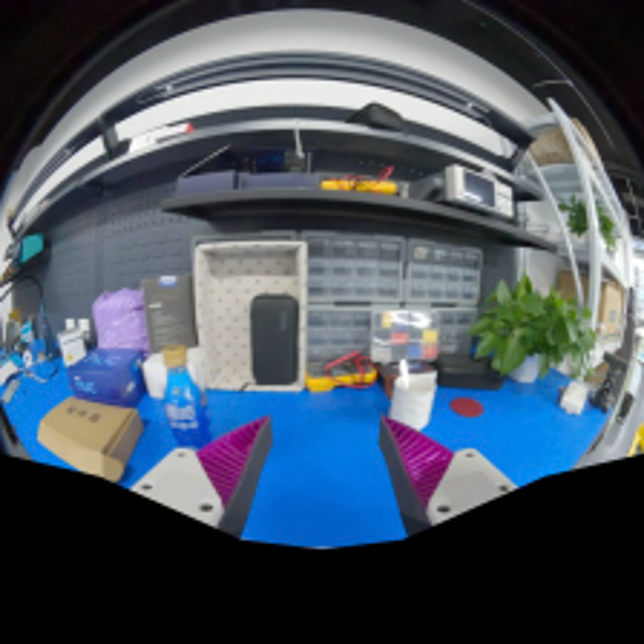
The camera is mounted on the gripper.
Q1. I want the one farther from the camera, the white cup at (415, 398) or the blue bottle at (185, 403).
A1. white cup

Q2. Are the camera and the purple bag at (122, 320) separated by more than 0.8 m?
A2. No

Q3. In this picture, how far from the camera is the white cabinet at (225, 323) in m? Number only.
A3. 0.616

